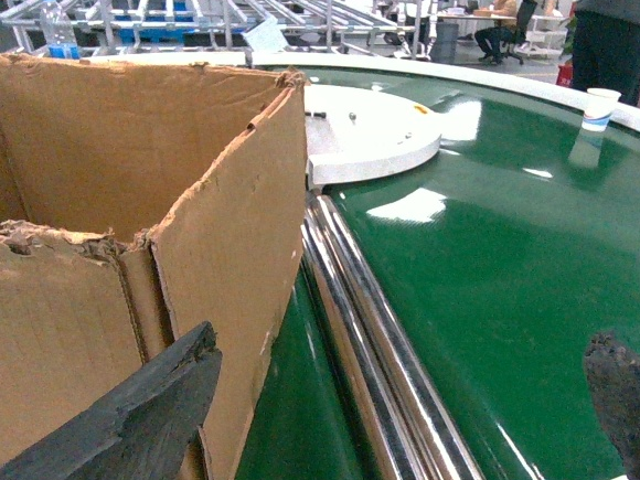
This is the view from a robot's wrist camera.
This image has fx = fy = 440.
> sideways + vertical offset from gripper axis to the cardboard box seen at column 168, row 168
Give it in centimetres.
20.9 cm left and 9.4 cm down
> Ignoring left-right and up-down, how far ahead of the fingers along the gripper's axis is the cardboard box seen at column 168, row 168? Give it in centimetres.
around 34.6 cm
